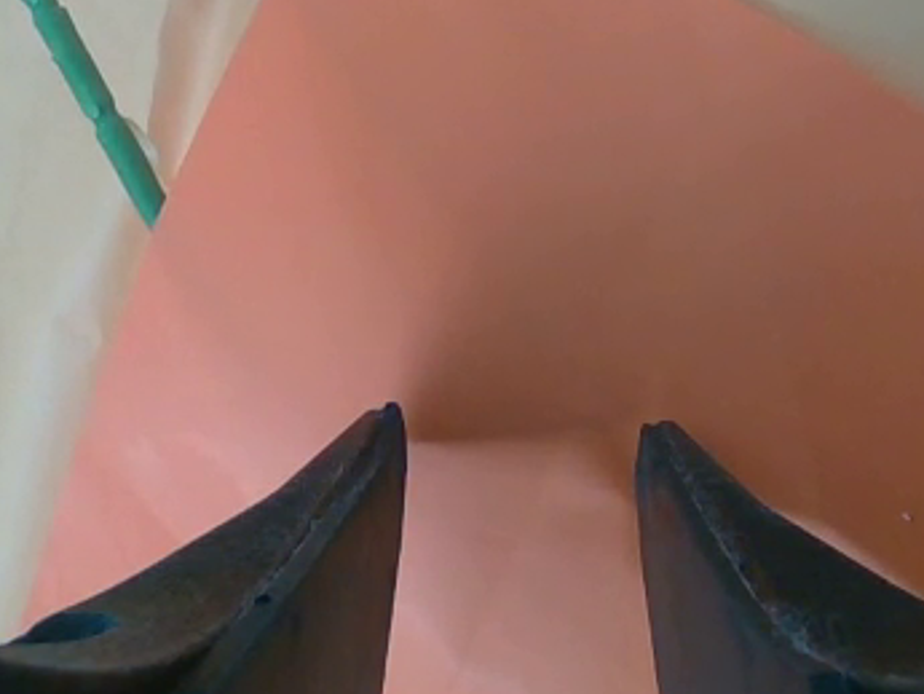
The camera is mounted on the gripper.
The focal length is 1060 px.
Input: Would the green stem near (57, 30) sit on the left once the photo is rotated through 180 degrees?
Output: No.
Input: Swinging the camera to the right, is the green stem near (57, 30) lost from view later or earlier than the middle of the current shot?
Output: Earlier.
